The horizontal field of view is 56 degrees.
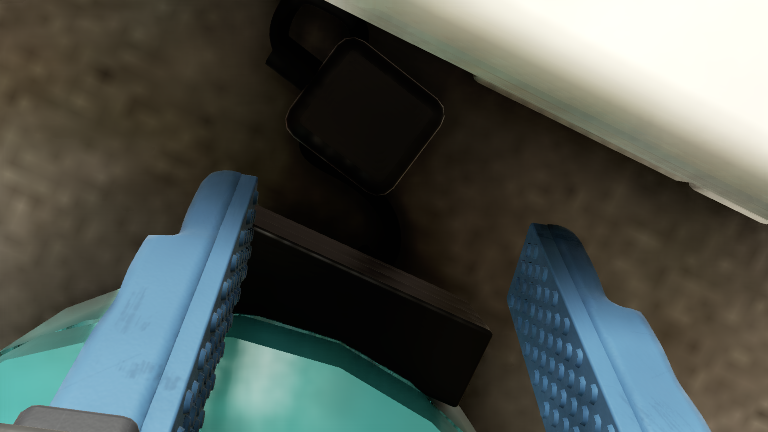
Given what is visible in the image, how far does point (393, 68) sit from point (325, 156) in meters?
0.033

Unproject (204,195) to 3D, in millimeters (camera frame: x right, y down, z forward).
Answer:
(-33, -4, 133)

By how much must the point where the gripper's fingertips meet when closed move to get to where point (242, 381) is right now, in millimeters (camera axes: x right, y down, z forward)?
(-35, 35, 21)

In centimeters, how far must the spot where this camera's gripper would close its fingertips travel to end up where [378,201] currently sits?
10.3

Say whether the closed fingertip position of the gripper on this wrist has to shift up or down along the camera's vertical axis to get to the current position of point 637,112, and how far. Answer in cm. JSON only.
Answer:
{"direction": "up", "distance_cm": 2.0}

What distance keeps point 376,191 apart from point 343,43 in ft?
0.148

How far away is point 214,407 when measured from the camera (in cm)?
17.0

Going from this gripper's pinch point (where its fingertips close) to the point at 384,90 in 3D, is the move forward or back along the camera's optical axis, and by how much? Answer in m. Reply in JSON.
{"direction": "forward", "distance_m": 0.061}

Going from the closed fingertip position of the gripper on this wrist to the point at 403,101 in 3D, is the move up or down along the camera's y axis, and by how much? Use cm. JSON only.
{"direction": "up", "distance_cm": 3.9}

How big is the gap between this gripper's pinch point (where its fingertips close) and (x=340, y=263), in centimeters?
5.2

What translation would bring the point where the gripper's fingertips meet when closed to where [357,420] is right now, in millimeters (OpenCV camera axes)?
(-7, 45, 25)

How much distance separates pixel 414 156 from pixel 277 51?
0.169 feet

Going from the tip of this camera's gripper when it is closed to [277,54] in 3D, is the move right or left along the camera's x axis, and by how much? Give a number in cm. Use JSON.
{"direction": "left", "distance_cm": 3.3}

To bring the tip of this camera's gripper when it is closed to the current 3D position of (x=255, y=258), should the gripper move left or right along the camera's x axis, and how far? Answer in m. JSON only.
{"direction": "left", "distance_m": 0.036}

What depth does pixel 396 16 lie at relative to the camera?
102 mm

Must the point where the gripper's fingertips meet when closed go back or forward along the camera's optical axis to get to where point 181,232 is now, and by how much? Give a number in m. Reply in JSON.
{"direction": "back", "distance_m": 0.032}

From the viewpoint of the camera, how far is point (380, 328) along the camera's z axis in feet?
0.669

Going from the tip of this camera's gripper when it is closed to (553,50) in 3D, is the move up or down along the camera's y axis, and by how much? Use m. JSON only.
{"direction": "up", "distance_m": 0.028}

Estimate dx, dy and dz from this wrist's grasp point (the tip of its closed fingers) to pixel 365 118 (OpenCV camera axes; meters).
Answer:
(-0.006, -0.034, 0.062)

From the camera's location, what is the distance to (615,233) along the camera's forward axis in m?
0.269
